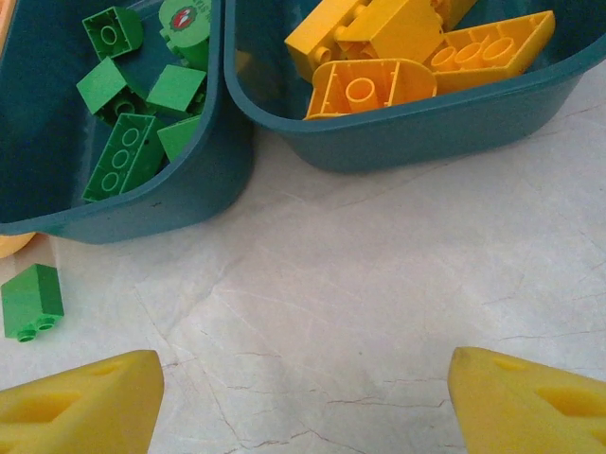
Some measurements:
Q: What translation, sideways and vertical only, points the jaws at the teal container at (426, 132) in inches?
A: Right: 2.0 inches, then up: 1.6 inches
Q: How far should the hand move laterally to line up with the loose green lego in inches?
A: Left: 6.8 inches
Q: What distance separates the teal container from the camera in inches?
A: Around 6.0 inches
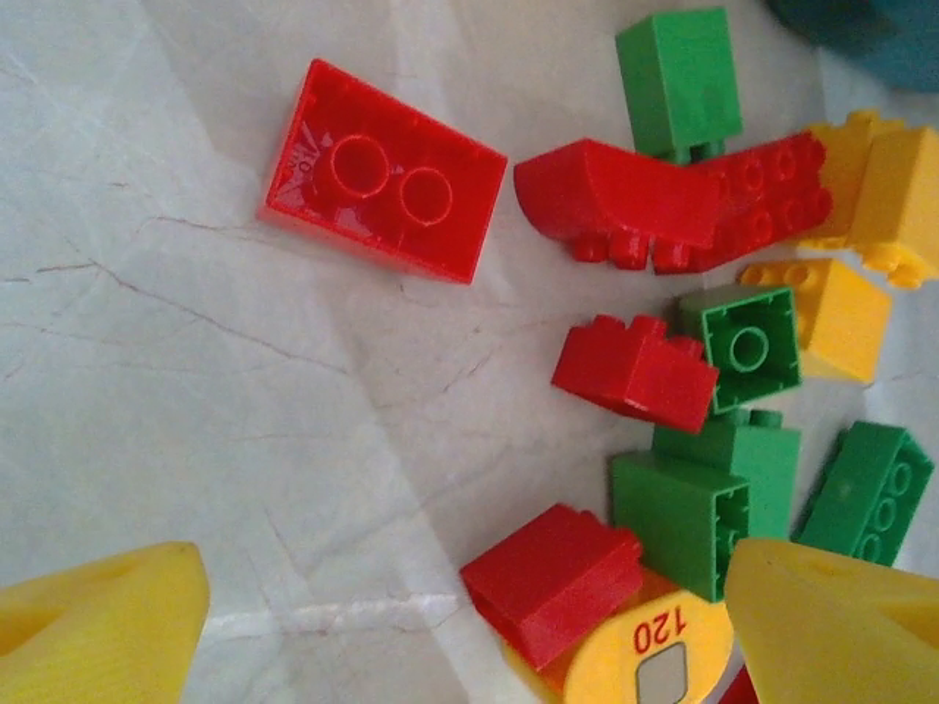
Q: What translation, sideways and vertical only, points the jaws at the flat red brick at (391, 169) in inches?
A: Left: 0.6 inches, then up: 2.1 inches
Q: What distance separates the flat red brick at (391, 169) from the camera in inches?
A: Around 5.0 inches
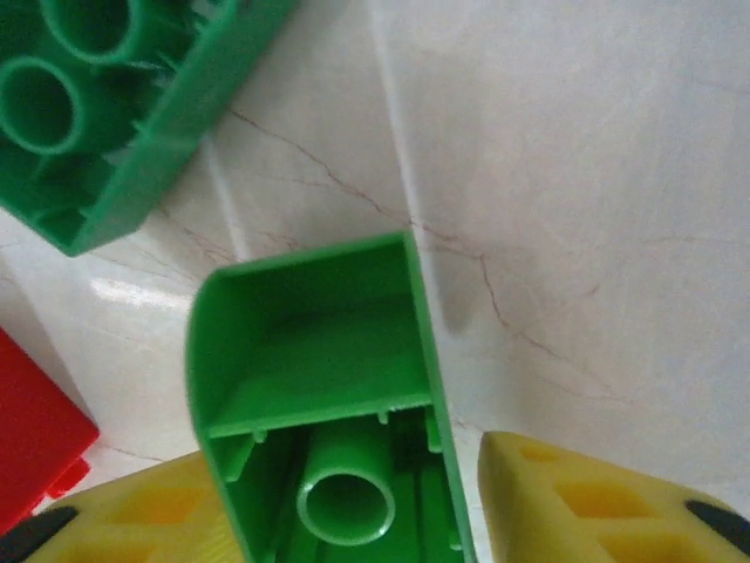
Q: What translation, sideways and vertical only, points the jaws at the upturned green brick at (312, 352) in inches?
A: Left: 0.4 inches, then up: 1.2 inches
Q: What distance separates the upturned green brick at (312, 352) from the camera in inches?
A: Around 2.8 inches
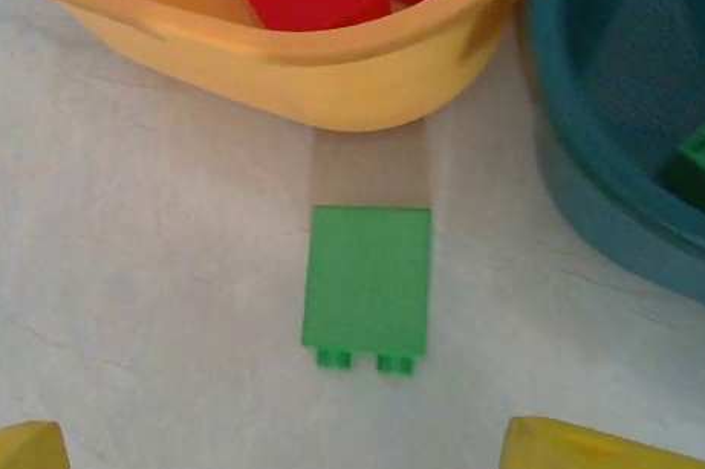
Q: What distance separates the single green lego at (367, 280) from the camera in inches?
A: Around 6.1 inches
